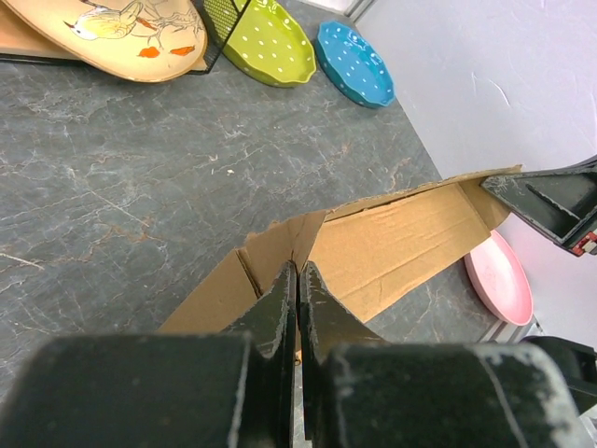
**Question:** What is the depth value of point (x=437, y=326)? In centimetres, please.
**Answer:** 53.7

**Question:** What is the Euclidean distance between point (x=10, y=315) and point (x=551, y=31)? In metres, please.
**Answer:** 0.828

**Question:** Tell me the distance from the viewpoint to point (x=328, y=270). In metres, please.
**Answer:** 0.199

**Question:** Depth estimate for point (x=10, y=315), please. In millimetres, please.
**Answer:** 250

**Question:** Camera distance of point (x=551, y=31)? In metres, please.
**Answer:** 0.619

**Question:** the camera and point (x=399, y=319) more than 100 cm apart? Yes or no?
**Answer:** no

